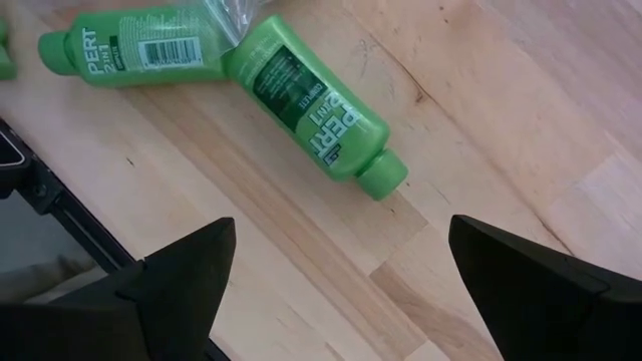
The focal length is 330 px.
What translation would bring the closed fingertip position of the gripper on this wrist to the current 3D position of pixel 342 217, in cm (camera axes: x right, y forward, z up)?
(0.2, 6.8, -0.2)

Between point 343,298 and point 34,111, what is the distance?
21.7cm

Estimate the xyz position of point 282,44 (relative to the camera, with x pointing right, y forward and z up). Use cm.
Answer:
(-1.6, 14.7, 6.1)

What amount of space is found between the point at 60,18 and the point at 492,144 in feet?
0.818

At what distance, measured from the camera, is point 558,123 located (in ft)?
0.515

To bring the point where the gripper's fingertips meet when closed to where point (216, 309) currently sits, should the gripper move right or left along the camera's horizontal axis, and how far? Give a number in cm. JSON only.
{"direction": "left", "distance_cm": 4.0}

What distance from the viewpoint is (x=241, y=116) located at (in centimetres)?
18.0

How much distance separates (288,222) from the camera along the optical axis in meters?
0.182

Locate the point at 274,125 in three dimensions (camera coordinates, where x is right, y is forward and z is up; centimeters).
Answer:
(-2.4, 17.7, 2.9)

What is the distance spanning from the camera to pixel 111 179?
19.5 centimetres

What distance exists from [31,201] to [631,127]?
0.329 meters

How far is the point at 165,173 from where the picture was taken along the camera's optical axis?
18.9 centimetres

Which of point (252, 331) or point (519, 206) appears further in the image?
point (252, 331)

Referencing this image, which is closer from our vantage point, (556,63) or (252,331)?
(556,63)

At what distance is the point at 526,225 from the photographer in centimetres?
16.4

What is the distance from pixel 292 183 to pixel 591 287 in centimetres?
13.6

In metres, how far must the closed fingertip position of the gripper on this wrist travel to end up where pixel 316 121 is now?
0.060

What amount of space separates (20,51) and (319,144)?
195mm

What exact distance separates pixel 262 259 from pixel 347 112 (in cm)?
9.6

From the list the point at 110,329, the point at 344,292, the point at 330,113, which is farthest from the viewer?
the point at 344,292

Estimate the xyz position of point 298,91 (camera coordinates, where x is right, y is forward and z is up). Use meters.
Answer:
(-0.009, 0.147, 0.039)

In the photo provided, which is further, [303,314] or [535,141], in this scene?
[303,314]

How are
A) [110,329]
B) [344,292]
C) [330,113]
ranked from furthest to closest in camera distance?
[344,292]
[330,113]
[110,329]

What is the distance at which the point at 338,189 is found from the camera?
0.577ft

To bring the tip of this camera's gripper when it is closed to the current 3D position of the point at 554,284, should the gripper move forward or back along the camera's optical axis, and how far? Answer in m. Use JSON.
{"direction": "back", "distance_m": 0.042}

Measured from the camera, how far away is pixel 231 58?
0.153m

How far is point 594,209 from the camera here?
15.8 cm
